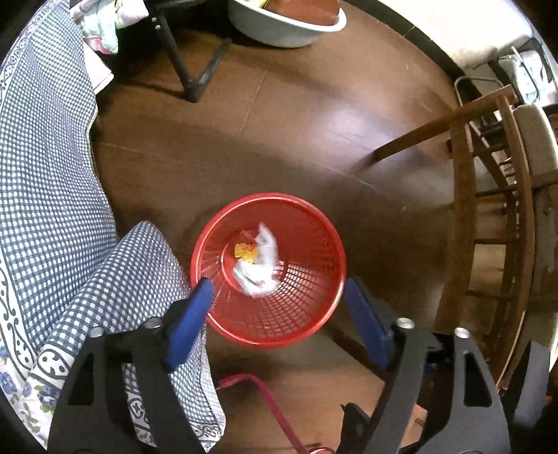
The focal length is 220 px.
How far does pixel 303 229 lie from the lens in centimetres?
33.0

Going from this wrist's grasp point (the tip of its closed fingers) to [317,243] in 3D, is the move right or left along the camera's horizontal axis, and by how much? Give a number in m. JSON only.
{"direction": "right", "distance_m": 0.058}

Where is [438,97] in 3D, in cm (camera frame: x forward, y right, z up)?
(72.3, 80.5, 64.0)

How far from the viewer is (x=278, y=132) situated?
18.65 inches

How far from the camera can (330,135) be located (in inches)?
20.14

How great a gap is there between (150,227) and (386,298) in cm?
59.4

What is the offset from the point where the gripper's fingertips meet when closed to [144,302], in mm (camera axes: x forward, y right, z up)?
(19, -117, -33)

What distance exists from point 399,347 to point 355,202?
0.489 m

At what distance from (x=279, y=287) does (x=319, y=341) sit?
0.690ft

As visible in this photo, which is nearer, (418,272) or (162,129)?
(162,129)

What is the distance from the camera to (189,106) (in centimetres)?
41.8

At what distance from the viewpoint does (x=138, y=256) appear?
0.176 meters

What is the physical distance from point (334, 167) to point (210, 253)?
360mm

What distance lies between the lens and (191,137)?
1.371 feet

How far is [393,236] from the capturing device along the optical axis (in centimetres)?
55.0

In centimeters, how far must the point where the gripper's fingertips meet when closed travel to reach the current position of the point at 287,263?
27.9

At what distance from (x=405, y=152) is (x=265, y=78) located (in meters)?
0.486

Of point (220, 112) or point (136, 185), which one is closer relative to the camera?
point (136, 185)

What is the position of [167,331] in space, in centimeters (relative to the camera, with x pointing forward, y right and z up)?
(6.8, -4.4, -4.2)

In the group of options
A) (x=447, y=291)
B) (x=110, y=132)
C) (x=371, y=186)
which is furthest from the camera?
(x=371, y=186)

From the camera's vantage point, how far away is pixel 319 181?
494mm

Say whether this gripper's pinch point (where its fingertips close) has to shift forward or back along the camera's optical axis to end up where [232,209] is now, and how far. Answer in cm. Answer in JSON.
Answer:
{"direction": "forward", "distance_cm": 12.5}

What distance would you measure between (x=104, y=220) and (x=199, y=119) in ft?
1.057

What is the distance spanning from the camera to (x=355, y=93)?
21.69 inches

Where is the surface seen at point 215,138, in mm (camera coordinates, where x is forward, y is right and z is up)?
(432, -142, 189)

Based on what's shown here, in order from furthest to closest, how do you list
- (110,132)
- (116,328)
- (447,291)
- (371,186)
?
(371,186) > (110,132) > (447,291) > (116,328)
